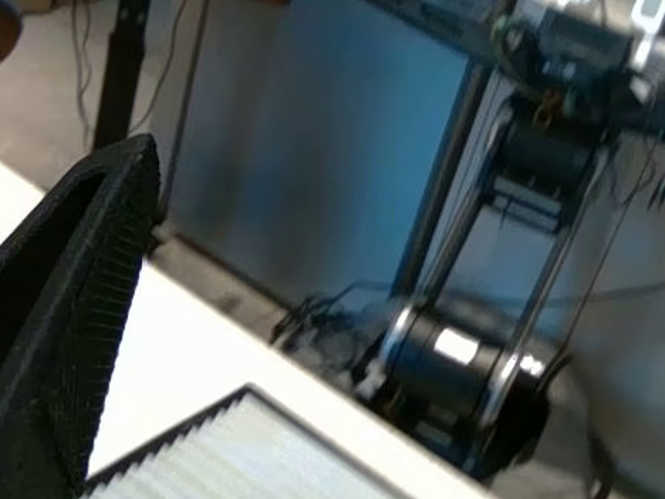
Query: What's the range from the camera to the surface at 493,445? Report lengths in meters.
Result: 1.28 meters, roughly.
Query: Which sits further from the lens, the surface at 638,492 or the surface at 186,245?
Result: Looks like the surface at 186,245.
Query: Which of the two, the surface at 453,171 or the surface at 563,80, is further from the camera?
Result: the surface at 453,171
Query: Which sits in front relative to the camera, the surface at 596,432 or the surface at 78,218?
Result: The surface at 78,218.
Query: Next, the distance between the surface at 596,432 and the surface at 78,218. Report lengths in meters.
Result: Looks like 1.57 meters.
